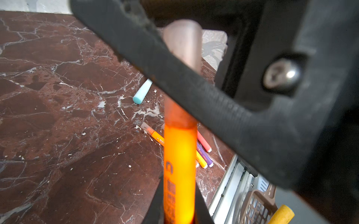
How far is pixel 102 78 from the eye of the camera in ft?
1.16

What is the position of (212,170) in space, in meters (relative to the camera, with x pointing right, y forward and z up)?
(0.090, 0.338, -0.148)

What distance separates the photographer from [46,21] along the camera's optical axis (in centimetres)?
38.2

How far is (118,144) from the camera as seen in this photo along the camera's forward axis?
0.28 metres

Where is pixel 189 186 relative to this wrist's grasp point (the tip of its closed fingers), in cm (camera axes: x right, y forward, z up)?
(0.6, -3.4, 1.8)

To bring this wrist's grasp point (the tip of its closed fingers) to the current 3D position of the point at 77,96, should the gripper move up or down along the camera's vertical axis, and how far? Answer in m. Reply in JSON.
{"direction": "up", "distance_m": 0.084}

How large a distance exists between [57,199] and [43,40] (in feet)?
1.27

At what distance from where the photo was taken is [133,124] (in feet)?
1.05

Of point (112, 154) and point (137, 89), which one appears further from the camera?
point (137, 89)

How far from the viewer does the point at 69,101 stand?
0.29m

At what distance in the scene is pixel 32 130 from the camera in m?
0.23

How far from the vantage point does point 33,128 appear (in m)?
0.23

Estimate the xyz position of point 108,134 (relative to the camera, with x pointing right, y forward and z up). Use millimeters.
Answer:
(-158, 281, -48)

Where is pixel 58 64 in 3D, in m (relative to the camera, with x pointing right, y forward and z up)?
(-0.308, 0.321, 0.112)

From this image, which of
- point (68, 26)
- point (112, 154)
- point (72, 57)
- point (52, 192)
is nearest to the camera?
point (52, 192)

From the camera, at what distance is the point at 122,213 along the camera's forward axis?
8.68 inches

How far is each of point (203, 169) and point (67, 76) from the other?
41.0 centimetres

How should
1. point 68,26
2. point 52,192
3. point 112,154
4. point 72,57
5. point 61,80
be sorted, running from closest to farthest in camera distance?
1. point 52,192
2. point 112,154
3. point 61,80
4. point 72,57
5. point 68,26

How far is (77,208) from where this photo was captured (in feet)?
0.66

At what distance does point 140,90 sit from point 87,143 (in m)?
0.17

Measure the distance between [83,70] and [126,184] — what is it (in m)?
0.30

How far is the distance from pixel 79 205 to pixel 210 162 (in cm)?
27.8

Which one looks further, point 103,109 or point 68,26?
point 68,26

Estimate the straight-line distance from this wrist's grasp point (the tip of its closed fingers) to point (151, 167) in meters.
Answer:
0.21

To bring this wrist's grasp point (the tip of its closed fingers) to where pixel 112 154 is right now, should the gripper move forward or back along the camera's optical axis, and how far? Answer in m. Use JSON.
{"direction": "forward", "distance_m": 0.169}

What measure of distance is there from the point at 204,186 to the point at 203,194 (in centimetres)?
1.6
